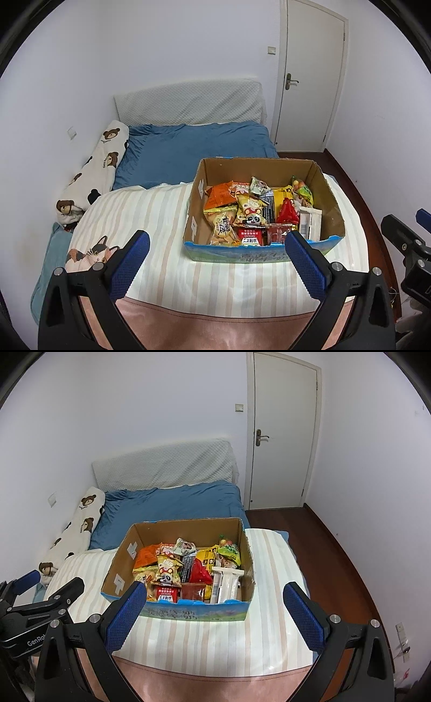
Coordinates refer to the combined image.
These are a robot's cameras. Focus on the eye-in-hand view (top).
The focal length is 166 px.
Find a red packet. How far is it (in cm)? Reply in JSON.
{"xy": [287, 214], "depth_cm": 35.4}
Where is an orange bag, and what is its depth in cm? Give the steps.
Location: (220, 195)
Edges: (215, 184), (221, 207)
Span in pixels = √((221 - 215)² + (207 - 184)²) = 24 px
Real span ≈ 6.0 cm
Depth = focal length × real span / span in pixels = 166 × 6.0 / 24 = 41.5 cm
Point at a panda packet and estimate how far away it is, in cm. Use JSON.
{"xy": [252, 215], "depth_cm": 36.6}
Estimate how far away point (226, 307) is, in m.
0.28
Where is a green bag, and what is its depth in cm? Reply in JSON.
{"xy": [303, 188], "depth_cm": 40.3}
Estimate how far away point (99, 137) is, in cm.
118.6
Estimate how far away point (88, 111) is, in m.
0.99
